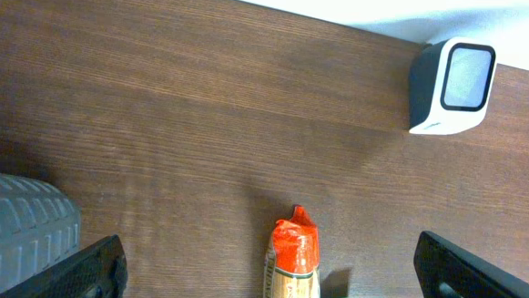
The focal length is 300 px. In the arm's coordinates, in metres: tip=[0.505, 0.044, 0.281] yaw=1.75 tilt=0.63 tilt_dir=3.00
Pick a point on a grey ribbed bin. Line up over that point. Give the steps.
Grey ribbed bin: at (29, 214)
Spot straight below the gripper: (220, 202)
Gap right in the image ≈ -0.156 m
Gap up in the image ≈ -0.002 m
Image right, in the arm's axes = (cos(yaw), sin(yaw)) = (cos(1.75), sin(1.75)) = (-0.178, 0.984)
Image up, in the arm's axes = (-sin(yaw), cos(yaw)) = (-0.984, -0.178)
Move = gap right * image right + gap up * image up = -0.156 * (-0.178, 0.984) + (-0.002) * (-0.984, -0.178) = (0.030, -0.153) m
Target = tip + move = (0.505, 0.044) + (0.030, -0.153) = (0.535, -0.109) m
Distance to move = sqrt(0.030^2 + (-0.153)^2) = 0.156 m
Already lined up (within 0.02 m)? 0.156 >= 0.02, so no
